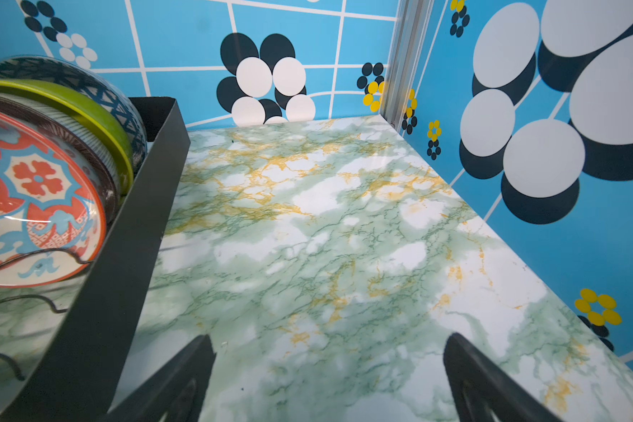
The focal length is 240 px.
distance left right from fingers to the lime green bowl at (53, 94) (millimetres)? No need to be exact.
About 196 mm to the left.
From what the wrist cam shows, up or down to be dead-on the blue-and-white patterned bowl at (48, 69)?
Should be up.
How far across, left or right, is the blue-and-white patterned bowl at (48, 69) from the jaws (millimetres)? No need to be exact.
About 222 mm to the left, I think.
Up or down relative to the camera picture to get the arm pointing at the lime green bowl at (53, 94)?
Looks like up.
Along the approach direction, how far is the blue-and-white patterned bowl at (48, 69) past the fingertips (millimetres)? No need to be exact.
Something like 156 mm.
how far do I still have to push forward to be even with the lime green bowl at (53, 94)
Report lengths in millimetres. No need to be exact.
That'd be 126 mm.
